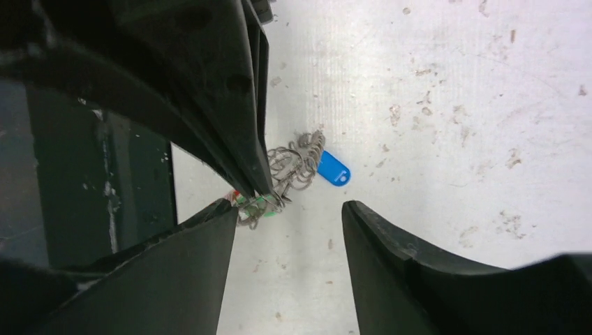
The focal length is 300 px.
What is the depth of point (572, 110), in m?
0.306
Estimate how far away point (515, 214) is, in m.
0.316
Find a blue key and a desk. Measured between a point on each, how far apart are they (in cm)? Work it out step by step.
Blue key: pixel (332, 169), depth ~ 29.8 cm
Desk: pixel (453, 104), depth ~ 30.3 cm
Offset in the image plane ~ 13.9 cm
Depth offset = 30.3 - 29.8 = 0.5 cm
Total distance = sqrt(offset in the image plane**2 + depth offset**2) = sqrt(13.9**2 + 0.5**2) = 13.9 cm
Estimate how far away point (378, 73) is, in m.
0.299
